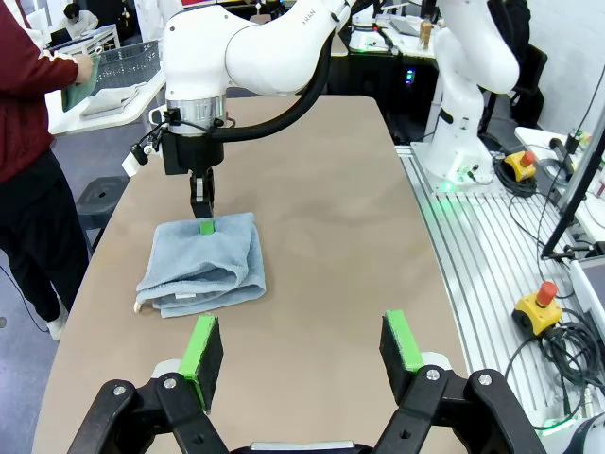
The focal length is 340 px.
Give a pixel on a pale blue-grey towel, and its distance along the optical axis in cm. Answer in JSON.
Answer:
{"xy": [204, 265], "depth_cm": 50.7}

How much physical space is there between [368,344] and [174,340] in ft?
0.87

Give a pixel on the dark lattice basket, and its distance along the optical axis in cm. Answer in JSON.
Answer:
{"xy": [132, 61], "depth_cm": 104.0}

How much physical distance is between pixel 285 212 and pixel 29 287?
43.52 inches

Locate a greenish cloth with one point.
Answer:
[80, 86]

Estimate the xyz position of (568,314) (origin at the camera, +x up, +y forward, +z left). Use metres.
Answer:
(-0.183, 0.591, -0.605)

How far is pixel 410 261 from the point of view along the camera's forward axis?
1.747 feet

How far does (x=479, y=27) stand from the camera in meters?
0.53

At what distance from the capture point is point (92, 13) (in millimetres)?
2765

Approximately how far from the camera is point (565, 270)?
675 millimetres

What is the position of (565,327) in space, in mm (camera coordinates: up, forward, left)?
(-195, 541, -549)

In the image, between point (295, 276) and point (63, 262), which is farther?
point (63, 262)

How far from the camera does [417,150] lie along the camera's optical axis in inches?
38.16

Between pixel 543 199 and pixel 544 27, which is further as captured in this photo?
pixel 544 27

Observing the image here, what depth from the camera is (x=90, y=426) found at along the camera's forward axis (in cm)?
7.2

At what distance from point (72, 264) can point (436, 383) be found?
1.11 m

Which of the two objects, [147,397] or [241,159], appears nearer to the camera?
[147,397]

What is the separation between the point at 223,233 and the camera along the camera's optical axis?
1.850ft

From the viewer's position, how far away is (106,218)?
133.2cm

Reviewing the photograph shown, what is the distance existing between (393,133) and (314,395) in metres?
2.24
